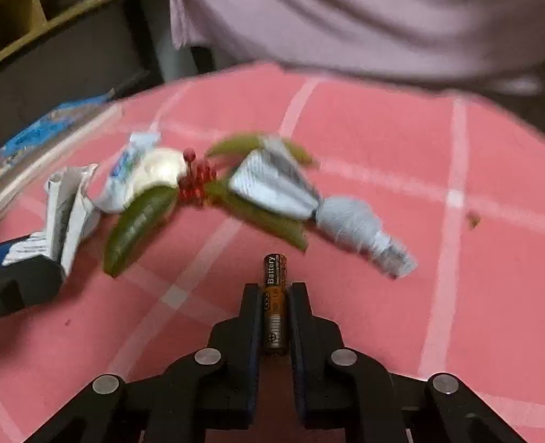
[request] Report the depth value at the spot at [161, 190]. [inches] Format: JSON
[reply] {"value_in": 6}
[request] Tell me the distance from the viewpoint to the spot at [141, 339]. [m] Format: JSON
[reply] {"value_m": 0.12}
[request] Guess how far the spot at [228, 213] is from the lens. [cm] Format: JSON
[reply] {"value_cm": 17}
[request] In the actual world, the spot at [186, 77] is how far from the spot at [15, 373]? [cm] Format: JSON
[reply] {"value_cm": 133}
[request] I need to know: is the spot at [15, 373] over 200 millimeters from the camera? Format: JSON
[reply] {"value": false}
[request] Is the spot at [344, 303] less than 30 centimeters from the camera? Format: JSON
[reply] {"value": true}
